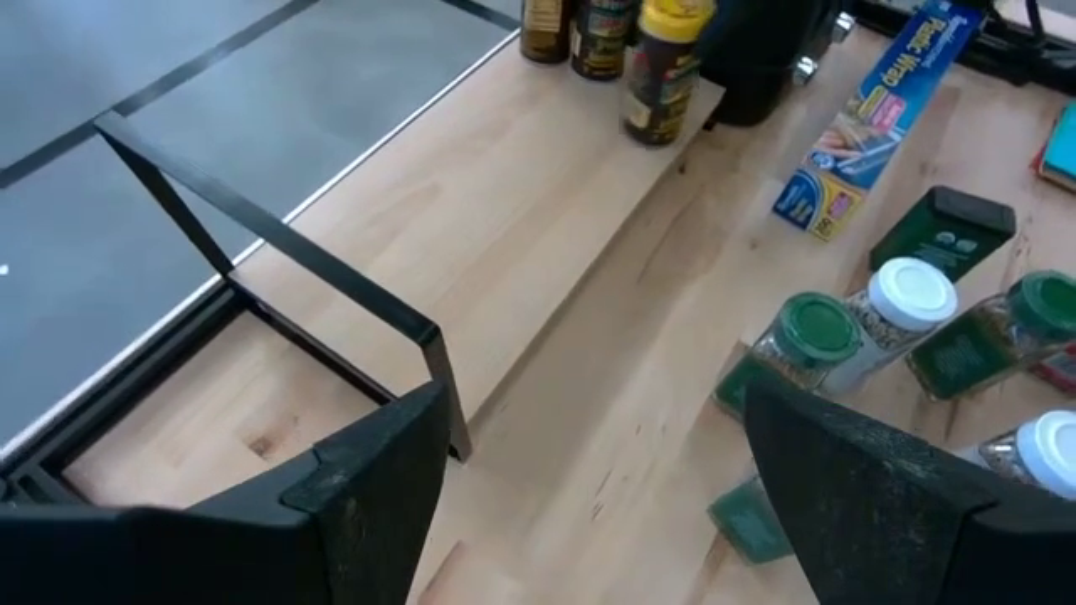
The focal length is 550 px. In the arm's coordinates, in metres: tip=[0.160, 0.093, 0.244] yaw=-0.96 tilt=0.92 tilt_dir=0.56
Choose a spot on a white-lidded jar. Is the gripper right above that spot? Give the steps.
White-lidded jar: pixel (905, 303)
Going straight down, the gripper lands at: (538, 570)
Gap right in the image ≈ 0.208 m
Gap up in the image ≈ 0.126 m
Image right, in the arm's axes = (cos(yaw), sin(yaw)) = (cos(-0.96), sin(-0.96)) = (0.574, -0.819)
Image up, in the arm's axes = (-sin(yaw), cos(yaw)) = (0.819, 0.574)
Move = gap right × image right + gap up × image up = 0.208 × (0.574, -0.819) + 0.126 × (0.819, 0.574) = (0.223, -0.098) m
Goal = tip + move = (0.160, 0.093) + (0.223, -0.098) = (0.383, -0.005) m
Distance to move = √(0.223² + (-0.098)²) = 0.244 m
Lined up (within 0.02 m)? 0.244 ≥ 0.02, so no
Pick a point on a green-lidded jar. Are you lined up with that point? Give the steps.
Green-lidded jar: pixel (1017, 326)
Going straight down, the gripper lands at: (538, 570)
Gap right in the image ≈ 0.288 m
Gap up in the image ≈ 0.122 m
Image right, in the arm's axes = (cos(yaw), sin(yaw)) = (cos(-0.96), sin(-0.96)) = (0.574, -0.819)
Image up, in the arm's axes = (-sin(yaw), cos(yaw)) = (0.819, 0.574)
Move = gap right × image right + gap up × image up = 0.288 × (0.574, -0.819) + 0.122 × (0.819, 0.574) = (0.265, -0.166) m
Goal = tip + move = (0.160, 0.093) + (0.265, -0.166) = (0.425, -0.073) m
Distance to move = √(0.265² + (-0.166)²) = 0.313 m
Lined up (within 0.02 m)? 0.313 ≥ 0.02, so no
